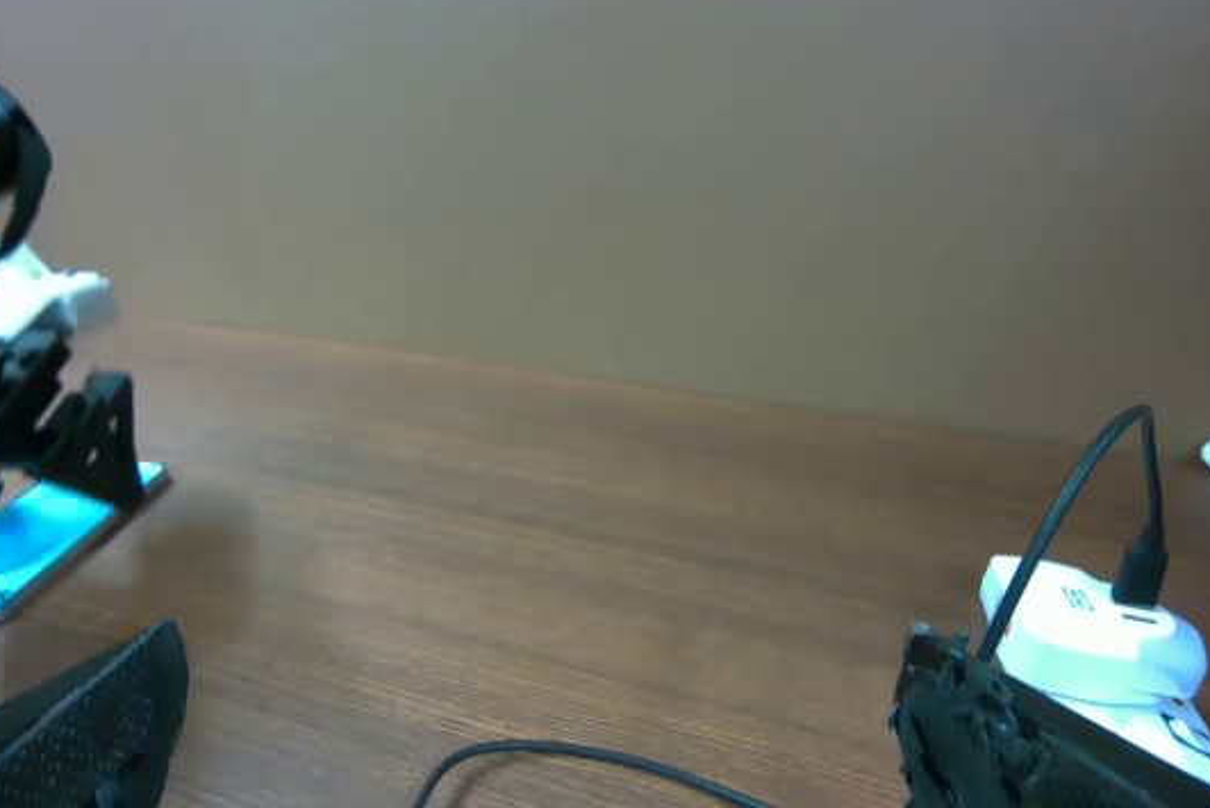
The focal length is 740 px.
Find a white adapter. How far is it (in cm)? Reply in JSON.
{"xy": [1108, 652], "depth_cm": 28.6}
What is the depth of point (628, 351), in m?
0.627
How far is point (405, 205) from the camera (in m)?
0.629
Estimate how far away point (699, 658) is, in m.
0.349
